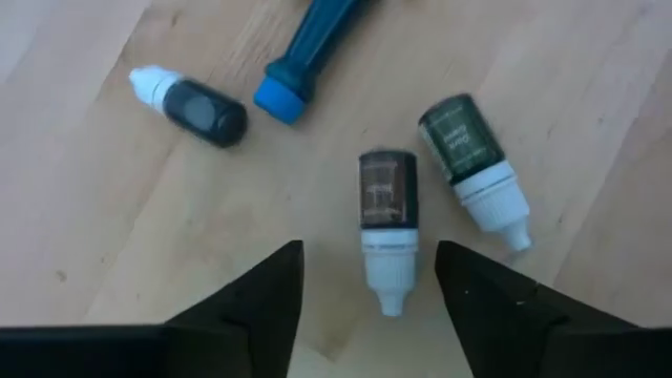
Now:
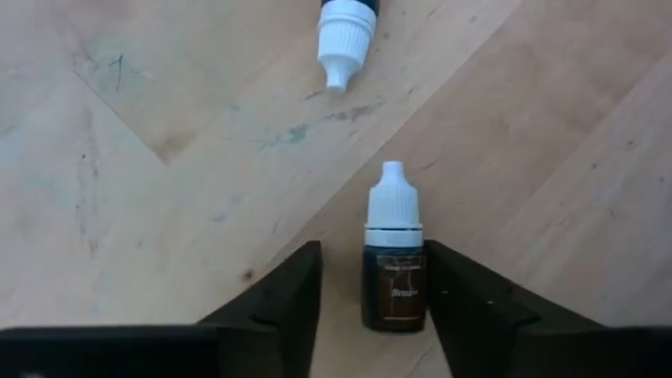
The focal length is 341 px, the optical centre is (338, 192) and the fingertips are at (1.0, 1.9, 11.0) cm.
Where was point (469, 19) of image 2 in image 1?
[598, 121]
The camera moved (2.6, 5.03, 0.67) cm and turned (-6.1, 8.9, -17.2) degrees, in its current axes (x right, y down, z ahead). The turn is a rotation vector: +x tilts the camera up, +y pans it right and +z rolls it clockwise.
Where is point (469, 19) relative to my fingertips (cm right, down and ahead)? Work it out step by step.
Same point in image 1: (598, 121)
Lens distortion: small
Without the rotation = (598, 121) rotated by (6.1, -8.9, 17.2) degrees = (539, 159)
Parallax in y = 159 - 19 = 140 px
Pixels from centre = 159 - 192 = -33 px
Depth = (focal length * move down - pixels from centre * move ahead) / parallax = (341 * 5.03 - (-33) * 0.67) / 140 = (1715.23 - (-22.11)) / 140 = 1737.34 / 140 = 12.4 cm
Right of the camera = (x - centre x) * depth / focal length = (469 - 338) * 12.4 / 341 = 4.8 cm
Down from the camera = (y - centre y) * depth / focal length = (19 - 192) * 12.4 / 341 = -6.3 cm
Offset = (right, down, depth) - fingertips = (4.8, -6.3, 12.4) - (1.0, 1.9, 11.0) = (3.8, -8.2, 1.4) cm
Between the fingers? no
